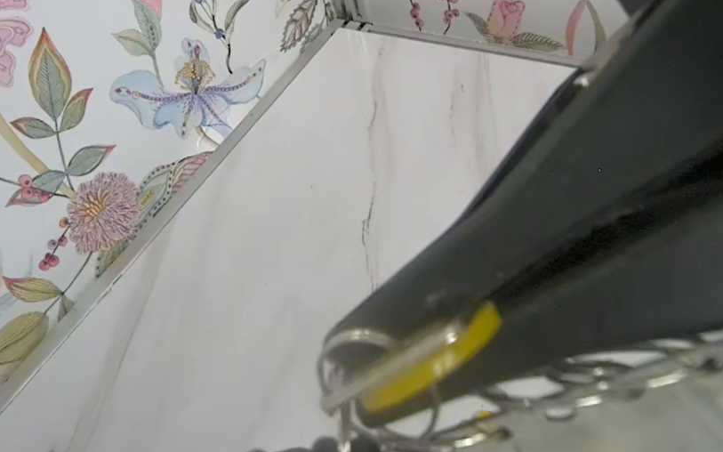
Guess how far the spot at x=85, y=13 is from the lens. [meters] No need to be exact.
Estimated at 0.59 meters.
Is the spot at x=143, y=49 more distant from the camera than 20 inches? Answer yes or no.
Yes
